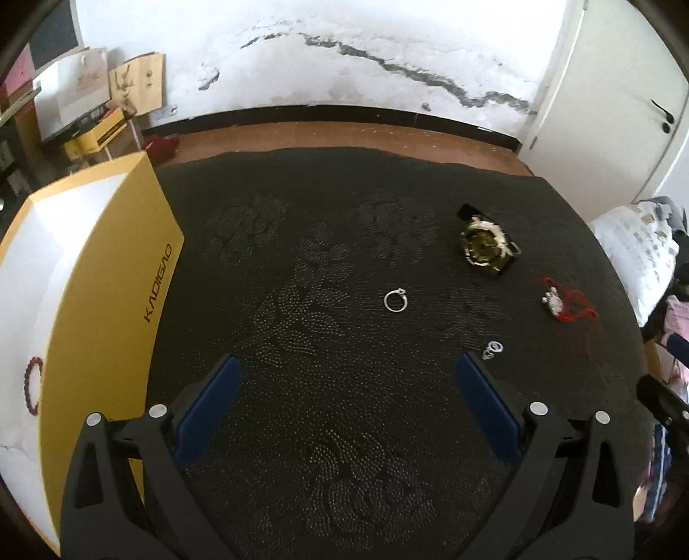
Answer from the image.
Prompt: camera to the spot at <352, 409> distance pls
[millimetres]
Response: 171 millimetres

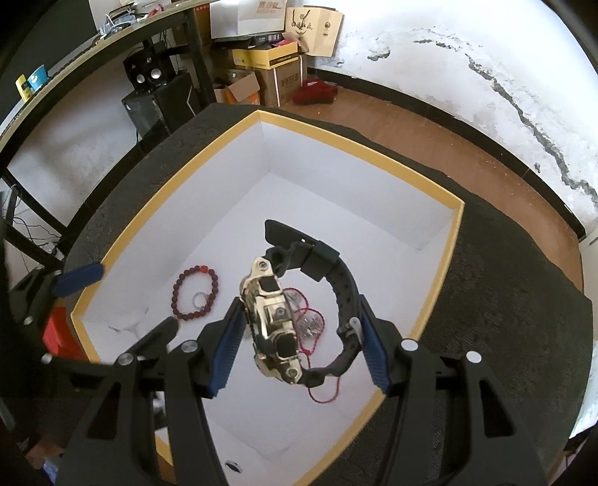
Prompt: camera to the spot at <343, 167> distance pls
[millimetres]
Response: 226 millimetres

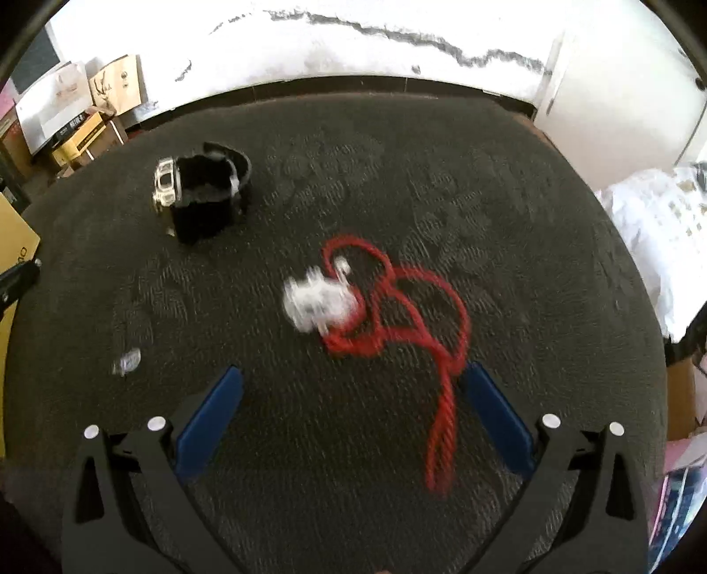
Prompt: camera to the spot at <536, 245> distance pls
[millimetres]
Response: 147 millimetres

